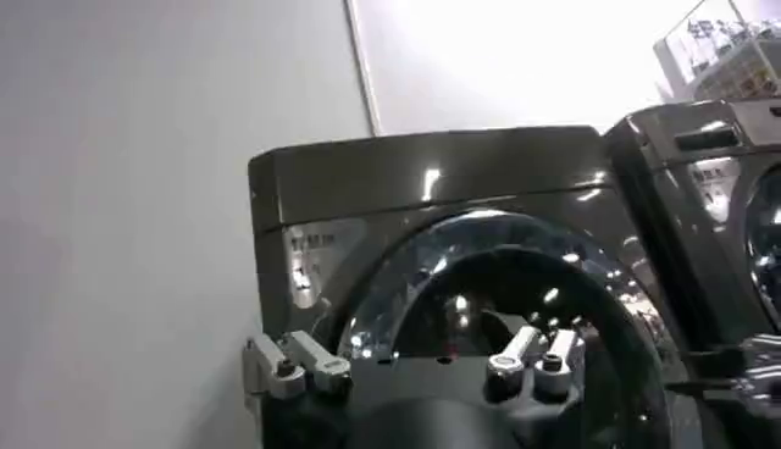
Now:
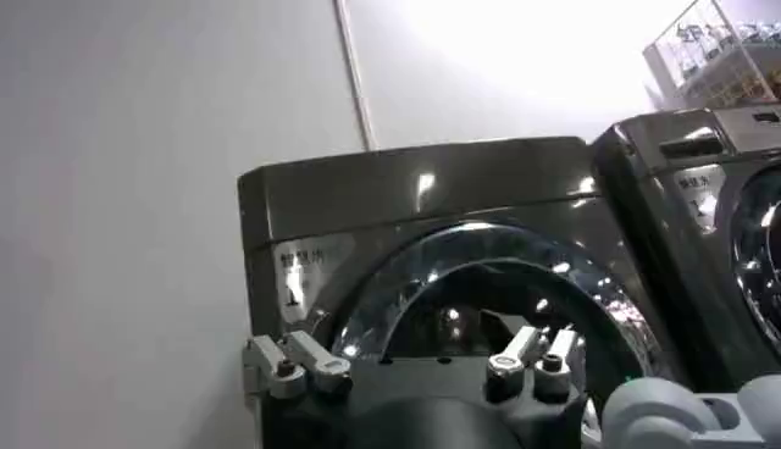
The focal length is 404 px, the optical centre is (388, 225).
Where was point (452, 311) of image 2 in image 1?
[460, 300]
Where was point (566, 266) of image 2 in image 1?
[577, 256]
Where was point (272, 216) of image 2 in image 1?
[283, 199]
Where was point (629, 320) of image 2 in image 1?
[639, 313]
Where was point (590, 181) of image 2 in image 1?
[602, 171]
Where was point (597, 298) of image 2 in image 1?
[608, 289]
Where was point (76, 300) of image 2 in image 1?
[81, 286]
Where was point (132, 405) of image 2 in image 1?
[136, 392]
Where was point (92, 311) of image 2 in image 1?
[96, 297]
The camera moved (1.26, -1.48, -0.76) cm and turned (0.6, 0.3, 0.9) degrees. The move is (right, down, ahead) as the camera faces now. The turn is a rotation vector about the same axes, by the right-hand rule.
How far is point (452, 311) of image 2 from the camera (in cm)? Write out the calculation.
Same point in image 1: (460, 300)
Lens distortion: small
Without the rotation = (460, 300) rotated by (-0.6, -0.3, -0.9) degrees = (459, 303)
Parallax in y = 303 - 311 = -8 px, too small to triangulate
Depth ≈ 64.7 cm
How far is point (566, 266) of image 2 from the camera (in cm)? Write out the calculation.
Same point in image 1: (577, 256)
Lens distortion: small
Without the rotation = (577, 256) rotated by (-0.6, -0.3, -0.9) degrees = (575, 257)
Parallax in x = 575 - 566 = 9 px, too small to triangulate
Depth ≈ 64.8 cm
